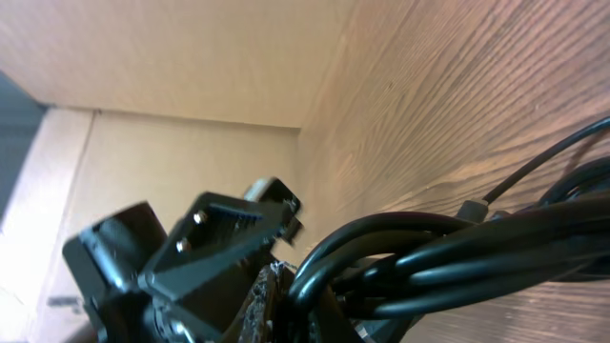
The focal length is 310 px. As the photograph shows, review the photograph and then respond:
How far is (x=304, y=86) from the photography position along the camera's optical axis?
2.579 feet

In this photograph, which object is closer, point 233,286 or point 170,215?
point 233,286

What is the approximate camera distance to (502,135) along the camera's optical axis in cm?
23.4

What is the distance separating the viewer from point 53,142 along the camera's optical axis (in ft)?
2.88

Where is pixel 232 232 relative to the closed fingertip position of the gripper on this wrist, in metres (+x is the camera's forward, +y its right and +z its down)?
(0.079, -0.039, 0.001)

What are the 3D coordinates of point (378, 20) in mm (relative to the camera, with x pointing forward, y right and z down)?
(453, 113, -220)

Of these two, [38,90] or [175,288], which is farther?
[38,90]

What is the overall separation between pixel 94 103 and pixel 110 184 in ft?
0.77

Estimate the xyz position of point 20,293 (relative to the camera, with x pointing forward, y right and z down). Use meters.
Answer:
(0.746, -0.684, 0.302)

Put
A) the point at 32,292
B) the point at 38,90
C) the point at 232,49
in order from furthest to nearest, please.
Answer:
the point at 38,90 > the point at 32,292 > the point at 232,49

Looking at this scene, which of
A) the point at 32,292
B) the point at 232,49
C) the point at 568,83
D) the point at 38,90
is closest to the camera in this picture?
the point at 568,83

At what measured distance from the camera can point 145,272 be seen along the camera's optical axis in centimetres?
16.2

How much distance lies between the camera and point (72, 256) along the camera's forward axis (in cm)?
24.1

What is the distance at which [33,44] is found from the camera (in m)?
0.65

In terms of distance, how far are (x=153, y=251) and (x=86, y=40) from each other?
2.020ft

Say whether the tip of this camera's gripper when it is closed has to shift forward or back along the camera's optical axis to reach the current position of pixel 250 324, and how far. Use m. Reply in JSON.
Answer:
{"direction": "back", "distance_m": 0.034}

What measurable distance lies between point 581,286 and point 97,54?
0.86 meters

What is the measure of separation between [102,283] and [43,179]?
2.723ft

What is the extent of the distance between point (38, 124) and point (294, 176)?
76.5cm

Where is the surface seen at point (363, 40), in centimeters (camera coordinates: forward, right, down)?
(50.9, 10.1, -21.3)

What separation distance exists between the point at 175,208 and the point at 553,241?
3.084 ft

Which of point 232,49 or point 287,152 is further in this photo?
point 287,152

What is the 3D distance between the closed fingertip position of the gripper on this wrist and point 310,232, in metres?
0.76

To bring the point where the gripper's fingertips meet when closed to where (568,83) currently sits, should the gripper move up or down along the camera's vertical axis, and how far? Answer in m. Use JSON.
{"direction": "up", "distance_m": 0.088}

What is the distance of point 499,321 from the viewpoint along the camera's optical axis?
23.1 cm

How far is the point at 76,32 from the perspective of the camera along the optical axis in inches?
24.45

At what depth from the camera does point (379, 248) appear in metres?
0.09
